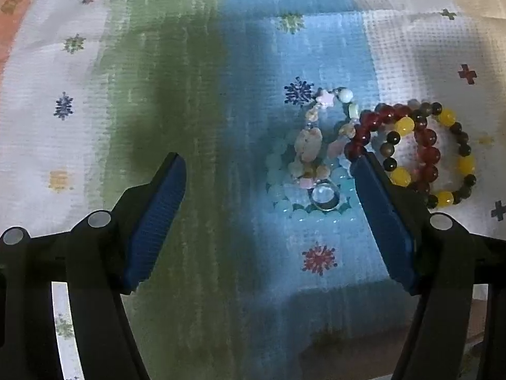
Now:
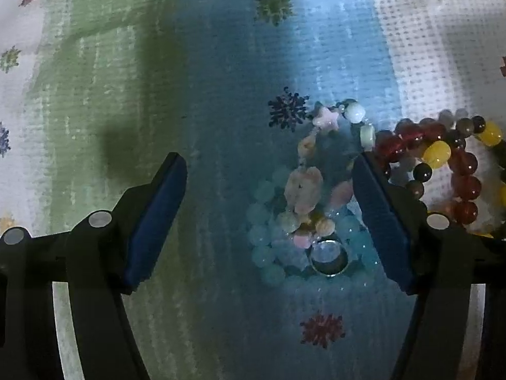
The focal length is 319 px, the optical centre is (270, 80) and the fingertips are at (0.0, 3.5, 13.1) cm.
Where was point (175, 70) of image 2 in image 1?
[217, 61]
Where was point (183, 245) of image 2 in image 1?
[218, 182]
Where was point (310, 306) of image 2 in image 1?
[310, 237]
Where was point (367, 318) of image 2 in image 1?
[354, 252]
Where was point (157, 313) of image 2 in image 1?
[191, 239]
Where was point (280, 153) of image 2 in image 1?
[291, 122]
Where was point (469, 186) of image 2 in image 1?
[430, 154]
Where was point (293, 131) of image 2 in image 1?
[301, 107]
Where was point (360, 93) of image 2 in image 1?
[350, 83]
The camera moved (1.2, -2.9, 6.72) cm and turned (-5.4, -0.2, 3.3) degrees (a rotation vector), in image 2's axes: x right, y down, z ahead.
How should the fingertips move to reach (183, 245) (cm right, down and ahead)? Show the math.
In image 1: (218, 182)
Lens distortion: too large to triangulate
Estimated depth ≈ 13.5 cm
Right of the camera ≈ -4.2 cm
Down from the camera ≈ 8.0 cm
From the fingertips = (right, down, depth) − fingertips = (-4.2, 8.0, 13.5) − (0.0, 3.5, 13.1) = (-4.2, 4.5, 0.4) cm
If I closed now, would that point be between the fingertips? no
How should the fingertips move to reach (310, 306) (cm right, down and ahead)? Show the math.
In image 1: (310, 237)
Lens distortion: too large to triangulate
Estimated depth ≈ 12.4 cm
Right of the camera ≈ 1.9 cm
Down from the camera ≈ 10.8 cm
From the fingertips = (right, down, depth) − fingertips = (1.9, 10.8, 12.4) − (0.0, 3.5, 13.1) = (1.9, 7.3, -0.7) cm
If I closed now, would that point be between the fingertips? no
